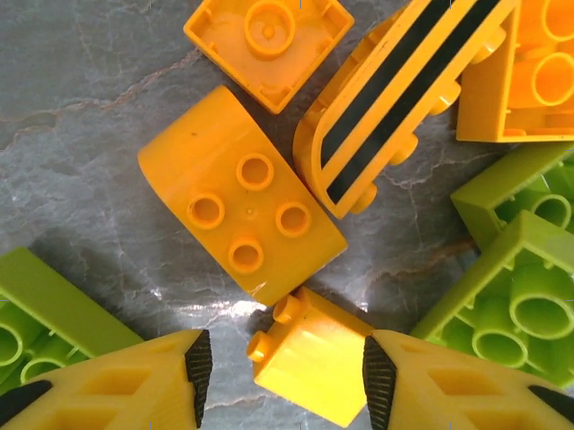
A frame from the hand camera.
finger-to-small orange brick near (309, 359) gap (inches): 0.9
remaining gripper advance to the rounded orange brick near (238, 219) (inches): 0.6
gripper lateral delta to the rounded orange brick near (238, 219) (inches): 0.5 left
